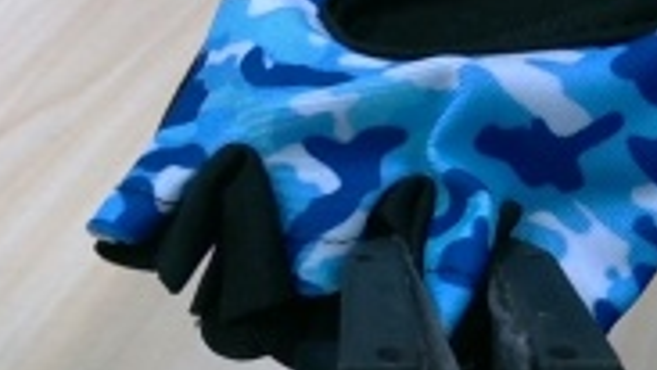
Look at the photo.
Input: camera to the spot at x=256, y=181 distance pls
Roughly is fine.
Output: 10 cm
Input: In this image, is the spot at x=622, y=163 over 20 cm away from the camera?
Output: no
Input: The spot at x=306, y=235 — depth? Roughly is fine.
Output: 10 cm
